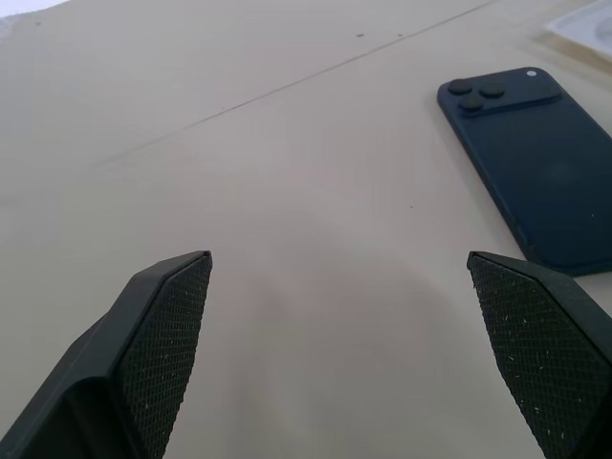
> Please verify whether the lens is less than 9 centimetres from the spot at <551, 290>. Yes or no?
yes
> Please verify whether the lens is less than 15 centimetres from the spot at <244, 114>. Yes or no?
no
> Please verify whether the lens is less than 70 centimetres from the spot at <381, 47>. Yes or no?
yes
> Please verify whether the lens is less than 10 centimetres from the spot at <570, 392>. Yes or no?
yes
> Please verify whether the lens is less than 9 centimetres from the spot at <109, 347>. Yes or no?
yes
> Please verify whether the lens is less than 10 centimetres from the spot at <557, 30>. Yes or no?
no
